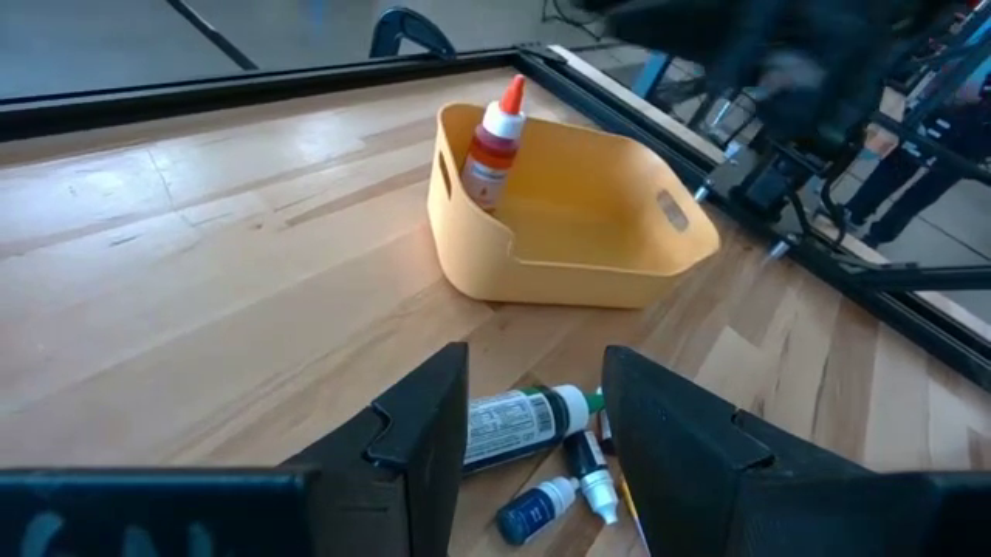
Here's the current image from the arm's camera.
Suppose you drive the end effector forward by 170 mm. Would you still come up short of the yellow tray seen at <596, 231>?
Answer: Yes
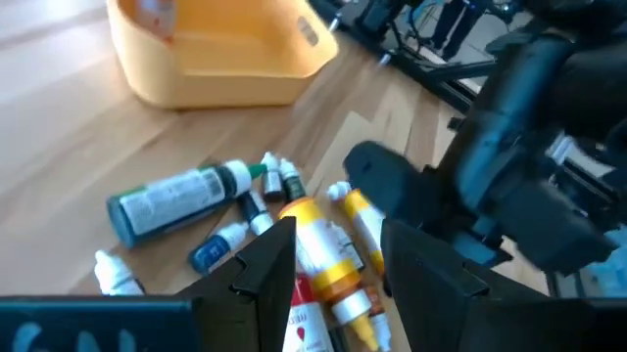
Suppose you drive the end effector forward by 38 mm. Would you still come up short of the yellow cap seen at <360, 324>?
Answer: Yes
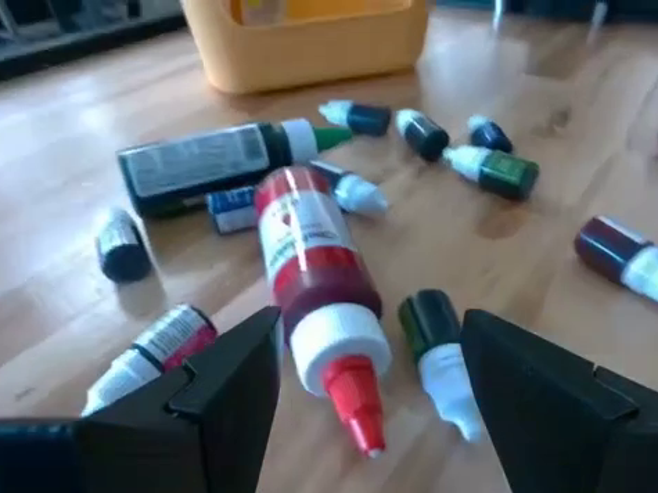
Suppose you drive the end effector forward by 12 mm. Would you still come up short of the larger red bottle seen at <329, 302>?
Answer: Yes
